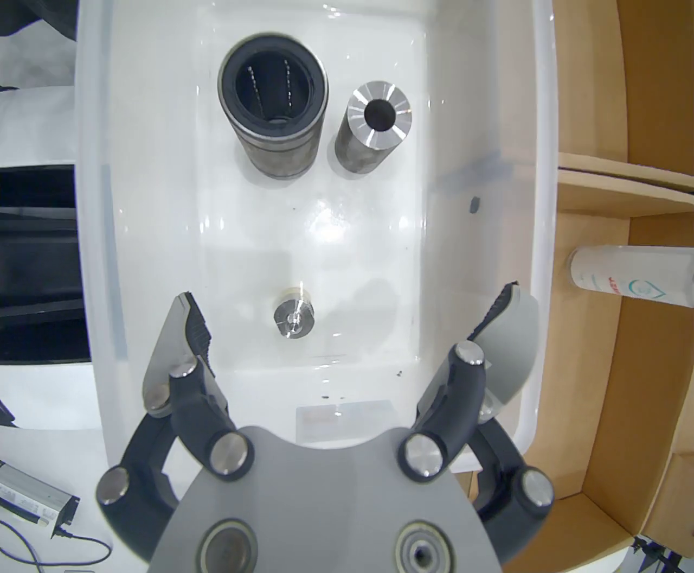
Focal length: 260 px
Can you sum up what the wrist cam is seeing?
A two-fingered gripper is over a white plastic bin holding three cylindrical metal parts, with cardboard boxes to the right.
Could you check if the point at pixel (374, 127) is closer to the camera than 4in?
No
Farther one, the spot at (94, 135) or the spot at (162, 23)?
The spot at (162, 23)
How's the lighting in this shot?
Bright, with some glare
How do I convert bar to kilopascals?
Multiply the bar value by 100 to get kilopascals.
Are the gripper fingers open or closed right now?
Open, spread wide apart
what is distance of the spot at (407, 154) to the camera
About 7.9in
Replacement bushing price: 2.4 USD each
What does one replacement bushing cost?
2.4 USD
